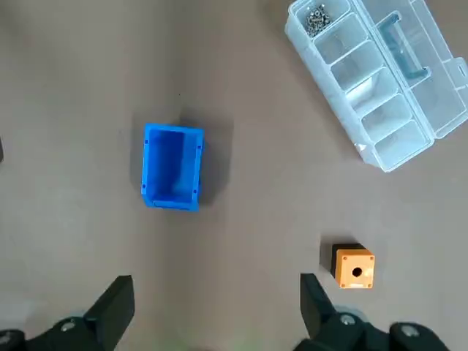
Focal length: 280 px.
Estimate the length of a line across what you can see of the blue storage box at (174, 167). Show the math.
Actual size ≈ 11.0 cm
Opposite edges: (143, 165), (199, 169)
Apparent size = √((199 − 143)² + (169 − 165)²) = 56 px
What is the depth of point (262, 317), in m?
0.694
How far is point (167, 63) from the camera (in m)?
0.599
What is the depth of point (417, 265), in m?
0.669
